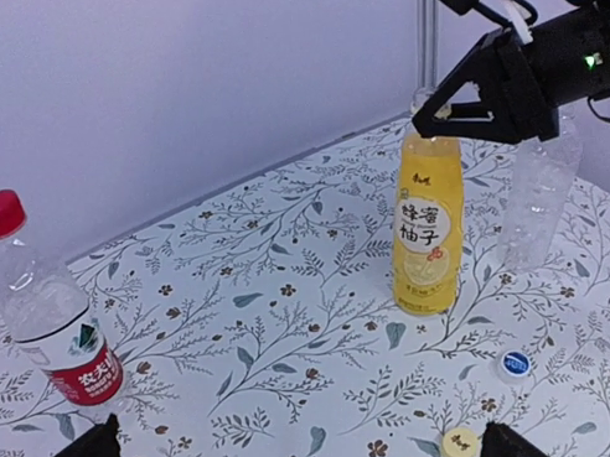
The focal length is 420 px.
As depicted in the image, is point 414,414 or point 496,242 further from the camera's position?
point 496,242

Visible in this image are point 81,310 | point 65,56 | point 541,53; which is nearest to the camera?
point 541,53

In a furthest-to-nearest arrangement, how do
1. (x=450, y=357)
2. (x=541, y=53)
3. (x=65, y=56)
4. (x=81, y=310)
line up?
(x=65, y=56)
(x=450, y=357)
(x=81, y=310)
(x=541, y=53)

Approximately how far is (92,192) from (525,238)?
0.54 m

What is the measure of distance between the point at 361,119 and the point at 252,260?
1.367ft

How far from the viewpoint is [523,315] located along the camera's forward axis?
1.282 feet

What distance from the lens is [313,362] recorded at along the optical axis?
1.232 feet

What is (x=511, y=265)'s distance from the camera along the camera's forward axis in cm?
44.8

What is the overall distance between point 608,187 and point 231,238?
0.62m

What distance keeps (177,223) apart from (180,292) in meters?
0.14

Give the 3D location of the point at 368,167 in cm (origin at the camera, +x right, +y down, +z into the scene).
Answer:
(9.9, -9.4, 64.7)

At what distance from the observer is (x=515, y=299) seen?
409mm

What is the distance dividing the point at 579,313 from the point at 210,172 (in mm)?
537

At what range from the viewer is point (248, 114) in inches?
24.81

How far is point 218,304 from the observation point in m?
0.44

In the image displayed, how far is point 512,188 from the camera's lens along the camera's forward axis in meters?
0.40

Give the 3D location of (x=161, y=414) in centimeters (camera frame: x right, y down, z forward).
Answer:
(-12.8, 16.6, 33.8)

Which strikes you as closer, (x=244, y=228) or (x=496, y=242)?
(x=496, y=242)

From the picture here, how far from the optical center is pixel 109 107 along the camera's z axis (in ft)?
1.61

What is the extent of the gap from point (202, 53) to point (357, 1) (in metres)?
0.30

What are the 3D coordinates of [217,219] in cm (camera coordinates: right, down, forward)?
(-11.9, -1.2, 56.8)

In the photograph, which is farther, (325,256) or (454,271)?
(325,256)

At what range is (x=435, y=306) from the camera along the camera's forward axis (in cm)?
39.3
